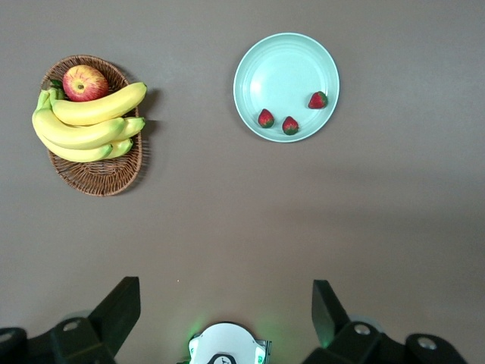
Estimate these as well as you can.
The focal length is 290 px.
Query: Gripper-to-strawberries located at (290,125) alignment offset, please. Roughly is fine. Reply in plain English.
Result: The planar move that aligns the end effector with the strawberries located at (290,125) is 10 cm to the right and 14 cm up.
